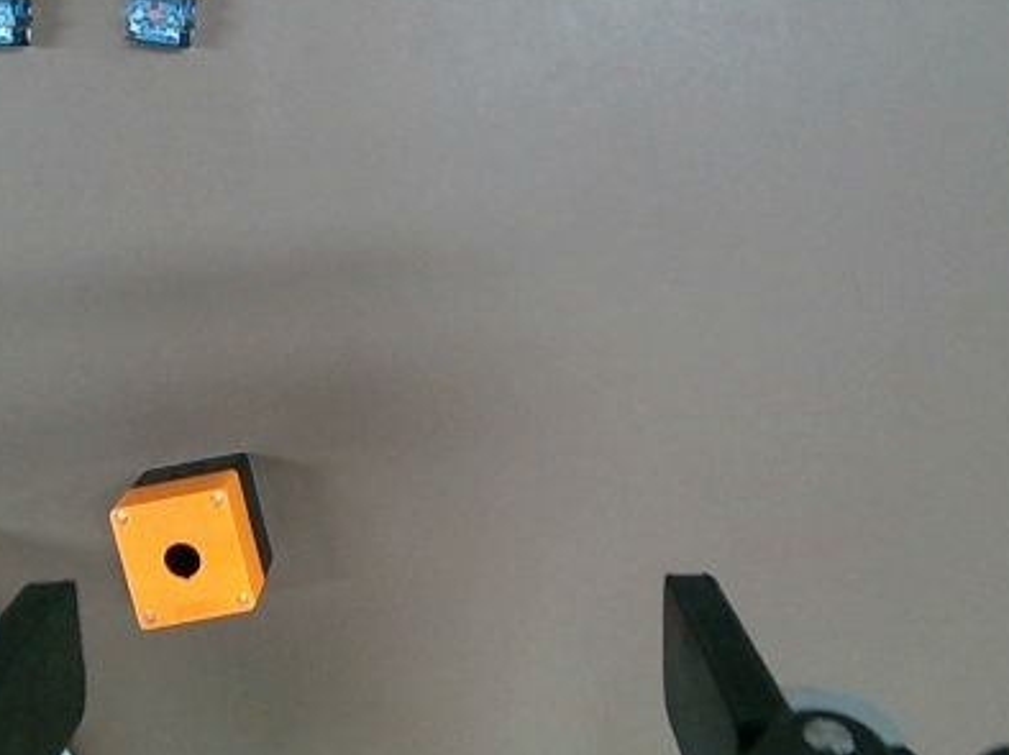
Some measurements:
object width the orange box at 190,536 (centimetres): 8.6
